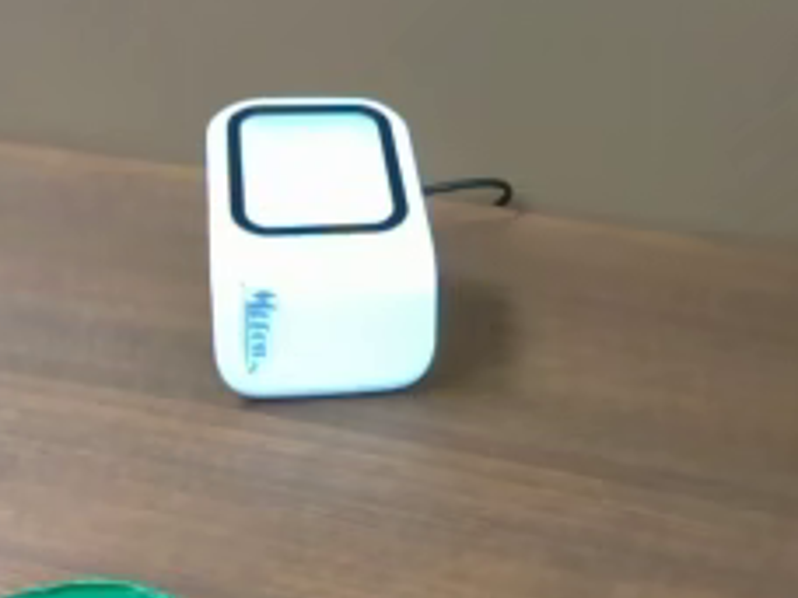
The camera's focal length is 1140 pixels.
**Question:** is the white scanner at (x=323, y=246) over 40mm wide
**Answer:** yes

